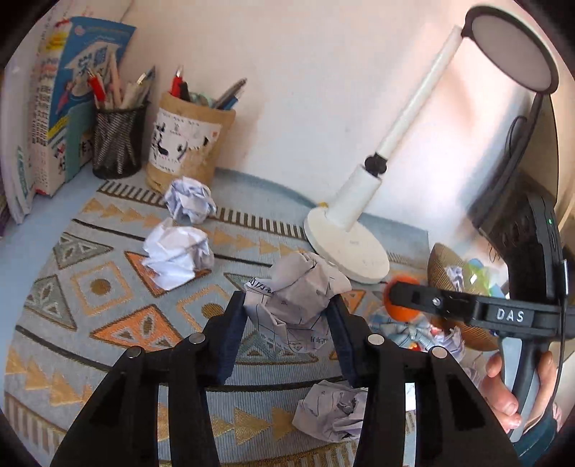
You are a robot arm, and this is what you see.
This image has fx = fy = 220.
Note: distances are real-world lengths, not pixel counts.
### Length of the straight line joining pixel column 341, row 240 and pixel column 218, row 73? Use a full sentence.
The distance separating pixel column 341, row 240 and pixel column 218, row 73 is roughly 302 mm.

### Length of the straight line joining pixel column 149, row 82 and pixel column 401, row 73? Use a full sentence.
The distance separating pixel column 149, row 82 and pixel column 401, row 73 is roughly 373 mm.

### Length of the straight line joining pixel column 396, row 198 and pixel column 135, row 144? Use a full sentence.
The distance separating pixel column 396, row 198 and pixel column 135, row 144 is roughly 489 mm.

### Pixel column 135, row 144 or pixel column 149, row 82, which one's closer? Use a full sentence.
Between pixel column 149, row 82 and pixel column 135, row 144, the lens is nearest to pixel column 149, row 82.

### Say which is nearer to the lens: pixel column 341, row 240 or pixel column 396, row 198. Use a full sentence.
In this photo, of pixel column 341, row 240 and pixel column 396, row 198, the one closer to the camera is pixel column 341, row 240.

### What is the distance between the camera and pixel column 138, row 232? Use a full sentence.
From the viewpoint of this photo, pixel column 138, row 232 is 188 mm away.

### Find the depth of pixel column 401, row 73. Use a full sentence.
Looking through the camera, pixel column 401, row 73 is about 249 mm away.

